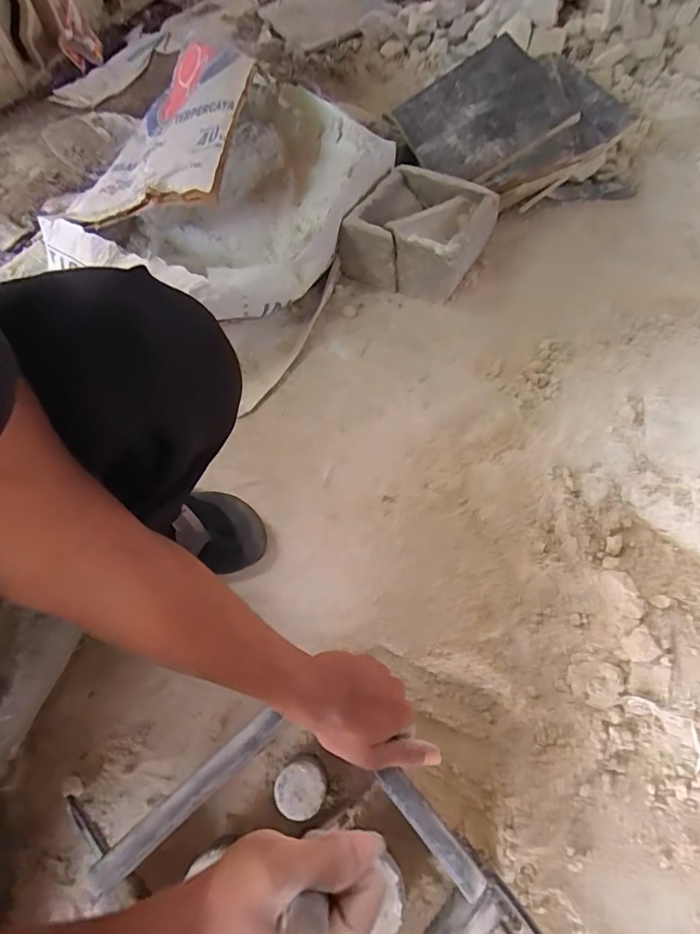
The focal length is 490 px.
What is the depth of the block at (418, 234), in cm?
82.0
